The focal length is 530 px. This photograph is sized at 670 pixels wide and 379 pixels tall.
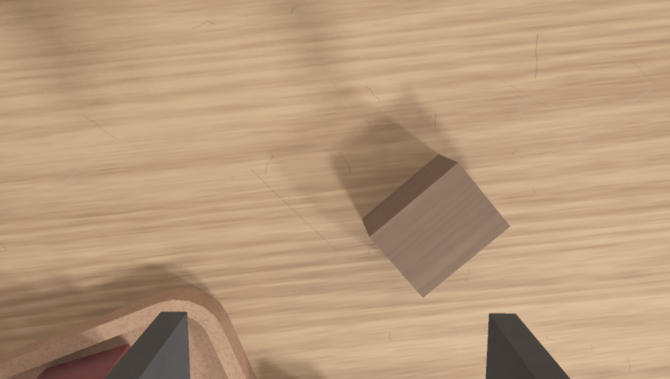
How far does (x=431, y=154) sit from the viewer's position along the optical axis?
0.223 metres

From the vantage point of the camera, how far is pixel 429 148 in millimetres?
223

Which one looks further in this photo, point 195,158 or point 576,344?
point 576,344

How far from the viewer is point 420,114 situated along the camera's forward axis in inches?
8.66

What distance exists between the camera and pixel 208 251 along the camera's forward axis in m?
0.226

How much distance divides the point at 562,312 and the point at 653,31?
126 mm

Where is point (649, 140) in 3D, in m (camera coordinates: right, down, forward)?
(0.135, -0.021, 0.227)

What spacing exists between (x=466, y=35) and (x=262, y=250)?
0.405 feet

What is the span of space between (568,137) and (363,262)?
10.3 centimetres

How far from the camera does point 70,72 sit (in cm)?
21.0

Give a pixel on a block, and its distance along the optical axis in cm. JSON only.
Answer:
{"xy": [434, 223], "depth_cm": 19.8}

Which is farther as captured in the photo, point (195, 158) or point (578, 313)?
point (578, 313)

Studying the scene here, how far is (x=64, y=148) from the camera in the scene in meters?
0.215

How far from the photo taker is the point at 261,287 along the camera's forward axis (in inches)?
9.05

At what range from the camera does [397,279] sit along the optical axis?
0.762 ft

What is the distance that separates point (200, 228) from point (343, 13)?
10.7 centimetres

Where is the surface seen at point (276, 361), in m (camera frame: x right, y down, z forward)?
(-0.026, 0.077, 0.236)
